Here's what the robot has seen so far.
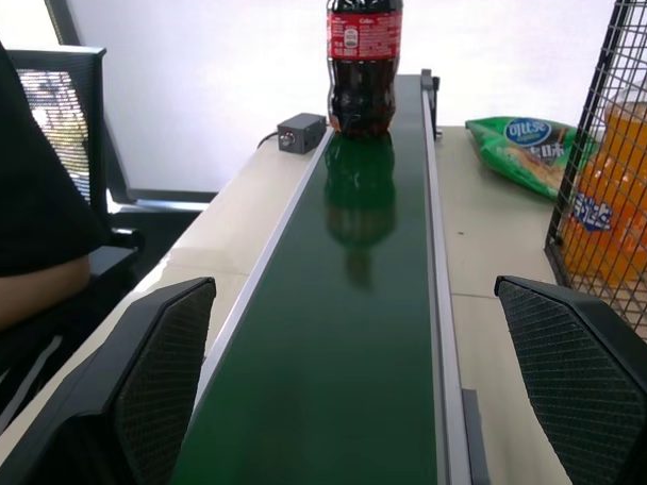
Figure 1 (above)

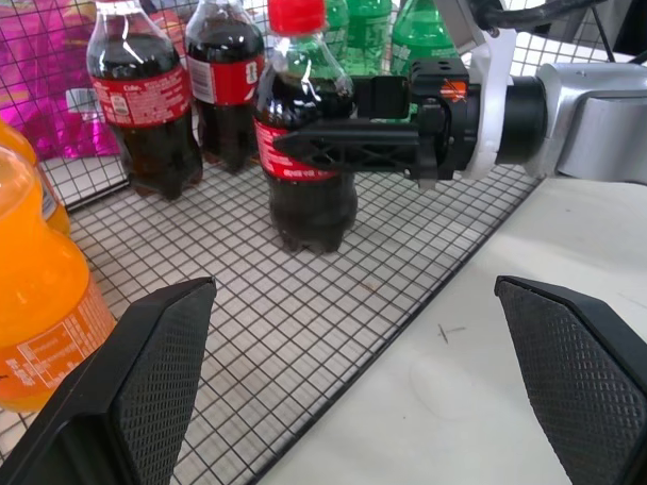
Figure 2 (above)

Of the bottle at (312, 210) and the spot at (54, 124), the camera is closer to the bottle at (312, 210).
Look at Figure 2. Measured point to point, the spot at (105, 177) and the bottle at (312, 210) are 8.0in apart.
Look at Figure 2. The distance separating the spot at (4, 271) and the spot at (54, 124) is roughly 10.4in.
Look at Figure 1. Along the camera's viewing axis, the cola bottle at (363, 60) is 13.1in out.
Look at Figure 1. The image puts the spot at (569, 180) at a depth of 12.0in.
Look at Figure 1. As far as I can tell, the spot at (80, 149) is 26.8in from the camera.
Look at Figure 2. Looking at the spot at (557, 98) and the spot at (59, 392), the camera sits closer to the spot at (59, 392).
